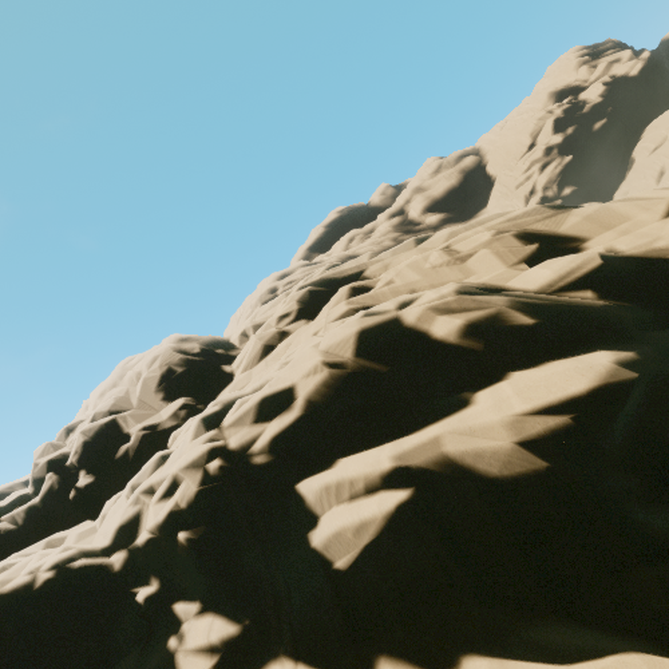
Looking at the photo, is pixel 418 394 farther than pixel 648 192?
No

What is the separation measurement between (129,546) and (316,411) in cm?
595

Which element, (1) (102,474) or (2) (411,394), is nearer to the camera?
(2) (411,394)

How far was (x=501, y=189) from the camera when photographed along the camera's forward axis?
230 ft

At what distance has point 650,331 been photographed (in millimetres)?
8189

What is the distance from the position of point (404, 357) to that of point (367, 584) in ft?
13.2

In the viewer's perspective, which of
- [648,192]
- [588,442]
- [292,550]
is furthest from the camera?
[648,192]

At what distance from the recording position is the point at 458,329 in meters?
8.16

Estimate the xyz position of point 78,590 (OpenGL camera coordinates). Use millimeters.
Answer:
(-5841, -5834, -9256)

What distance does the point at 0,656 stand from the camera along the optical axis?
8.48 m

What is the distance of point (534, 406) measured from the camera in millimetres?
6345

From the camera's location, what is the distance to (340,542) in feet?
22.2

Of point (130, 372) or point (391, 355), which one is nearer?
point (391, 355)

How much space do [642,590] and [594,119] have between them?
74020mm

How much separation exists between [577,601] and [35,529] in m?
17.5

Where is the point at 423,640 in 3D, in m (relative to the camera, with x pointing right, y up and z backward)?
(1.24, -4.33, -6.06)

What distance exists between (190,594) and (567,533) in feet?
24.0

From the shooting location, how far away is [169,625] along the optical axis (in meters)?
8.53

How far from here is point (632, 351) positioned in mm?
6728

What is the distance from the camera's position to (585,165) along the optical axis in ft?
201

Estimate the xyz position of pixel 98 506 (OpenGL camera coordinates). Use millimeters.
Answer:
(-8417, -6123, -14570)

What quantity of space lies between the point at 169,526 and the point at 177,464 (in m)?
1.31

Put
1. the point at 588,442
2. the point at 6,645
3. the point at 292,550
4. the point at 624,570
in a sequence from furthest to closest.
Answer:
the point at 6,645
the point at 292,550
the point at 588,442
the point at 624,570
